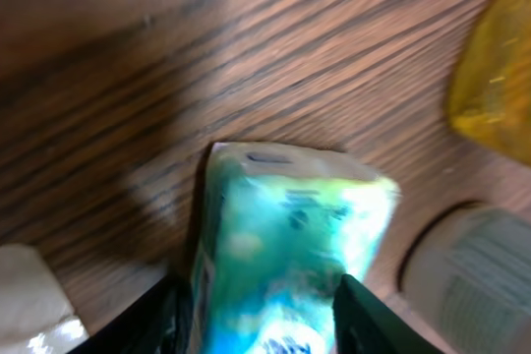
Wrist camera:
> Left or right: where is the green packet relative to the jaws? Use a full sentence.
With respect to the fingers, the green packet is located on the right.
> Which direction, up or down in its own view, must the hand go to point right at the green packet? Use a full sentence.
In the wrist camera image, pointing straight at the green packet requires the gripper to move up.
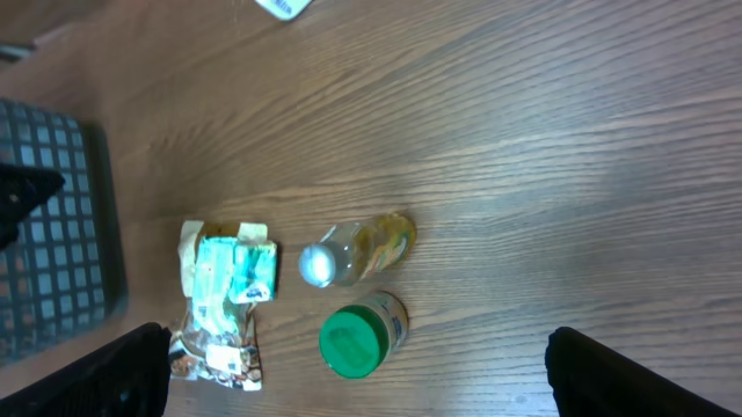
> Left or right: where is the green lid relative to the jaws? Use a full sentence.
With respect to the fingers, the green lid is located on the left.
